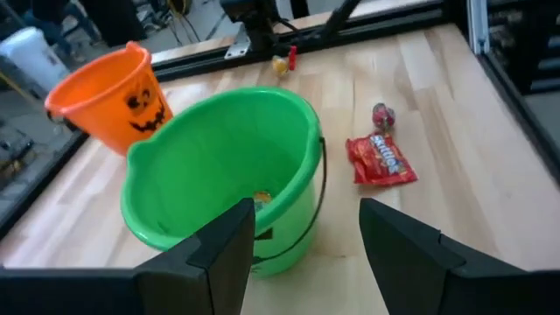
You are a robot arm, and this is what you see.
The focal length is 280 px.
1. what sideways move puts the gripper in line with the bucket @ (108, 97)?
245 mm to the left.
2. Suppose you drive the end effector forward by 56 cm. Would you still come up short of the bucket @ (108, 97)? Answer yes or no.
No.
